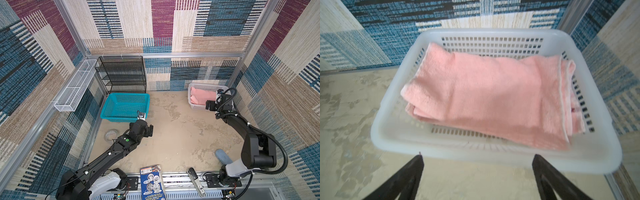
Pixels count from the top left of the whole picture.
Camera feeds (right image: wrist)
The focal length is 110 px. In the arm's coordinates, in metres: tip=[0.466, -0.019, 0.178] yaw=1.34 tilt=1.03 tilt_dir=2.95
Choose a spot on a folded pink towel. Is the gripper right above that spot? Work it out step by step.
Folded pink towel: pixel (484, 96)
Where the gripper would land: (482, 169)
Gap right in the picture ≈ 0.010 m
Gap up in the picture ≈ 0.135 m
Picture right, in the arm's axes = (cos(yaw), sin(yaw)) = (cos(1.34), sin(1.34)) = (0.229, 0.973)
Picture up, in the arm's axes = (-sin(yaw), cos(yaw)) = (-0.973, 0.229)
Move = gap right × picture right + gap up × picture up = 0.010 × (0.229, 0.973) + 0.135 × (-0.973, 0.229) = (-0.129, 0.041) m
Goal = tip + move = (0.466, -0.019) + (-0.129, 0.041) = (0.337, 0.022) m
Length of the move = √((-0.129)² + 0.041²) = 0.135 m
Lined up (within 0.02 m)? 0.135 ≥ 0.02, so no
